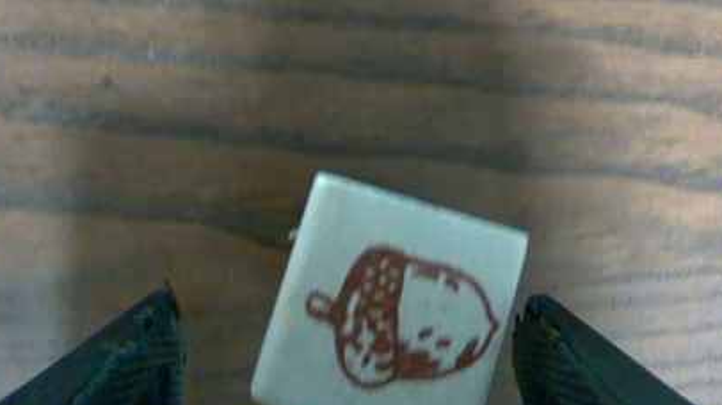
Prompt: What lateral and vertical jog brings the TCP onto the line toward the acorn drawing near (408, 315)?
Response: right: 0.3 in; up: 0.6 in

